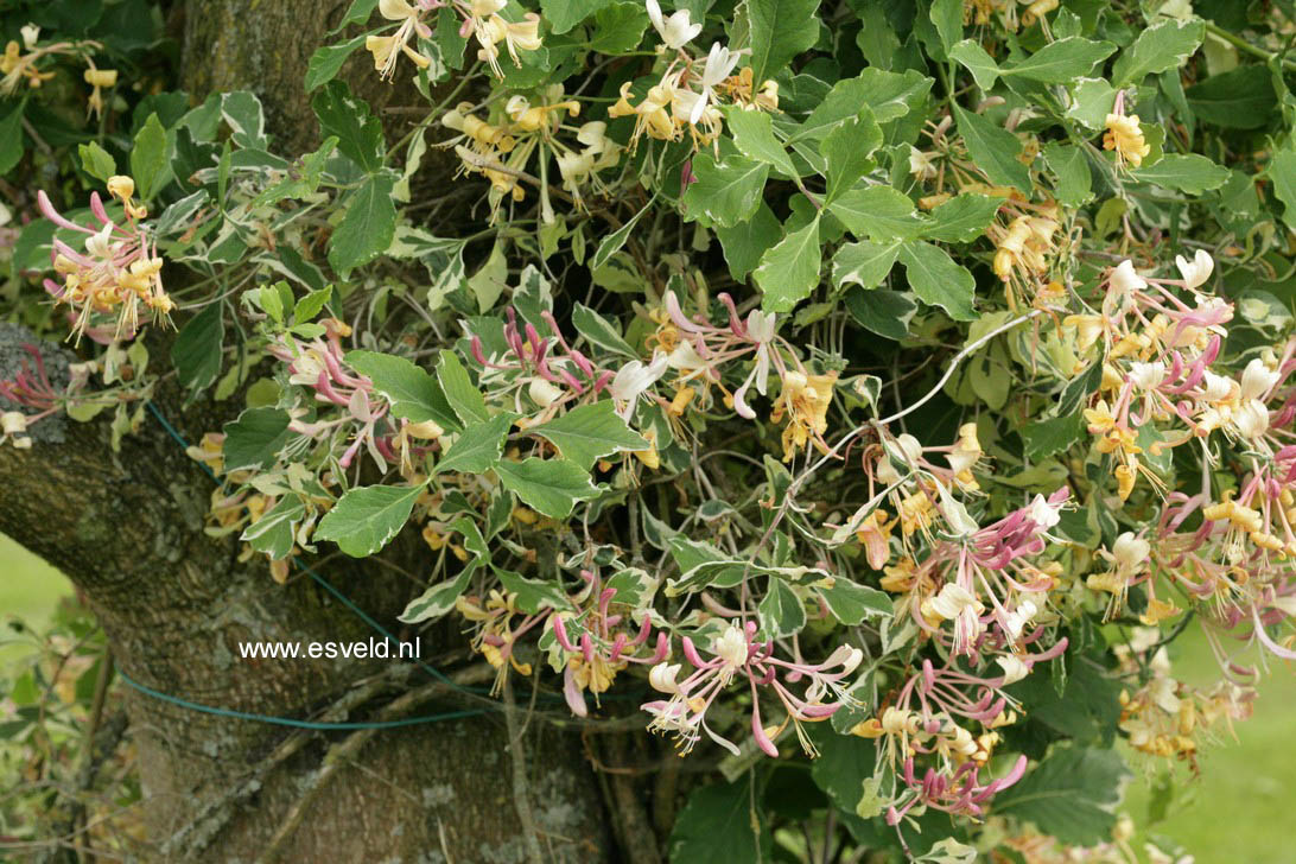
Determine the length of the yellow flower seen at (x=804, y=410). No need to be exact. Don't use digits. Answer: Four centimetres.
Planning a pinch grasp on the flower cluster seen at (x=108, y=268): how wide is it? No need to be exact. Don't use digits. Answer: Eight centimetres.
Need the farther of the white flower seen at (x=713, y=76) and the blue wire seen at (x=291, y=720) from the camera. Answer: The blue wire.
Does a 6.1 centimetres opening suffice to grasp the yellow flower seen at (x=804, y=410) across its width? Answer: Yes.
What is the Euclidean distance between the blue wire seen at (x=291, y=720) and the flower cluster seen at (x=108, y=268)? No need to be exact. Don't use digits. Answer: Thirty-four centimetres.
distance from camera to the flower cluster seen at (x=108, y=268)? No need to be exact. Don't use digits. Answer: Eighty-nine centimetres.
